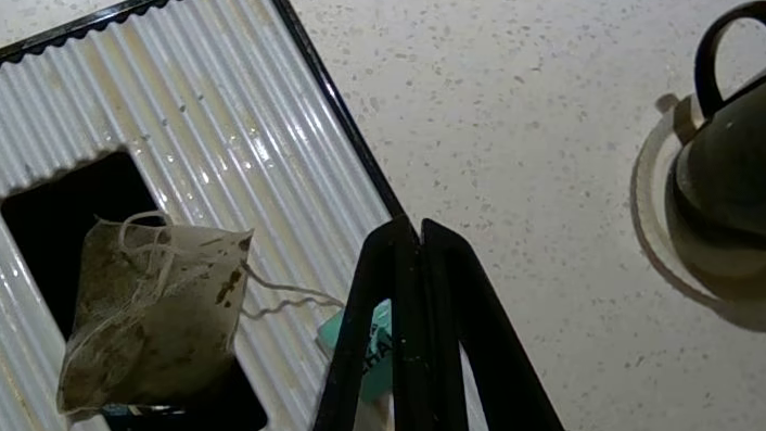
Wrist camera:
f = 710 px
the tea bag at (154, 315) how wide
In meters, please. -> Best guess: 0.034 m.
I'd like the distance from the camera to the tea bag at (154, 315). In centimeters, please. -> The camera is 14.0 cm from the tea bag at (154, 315).
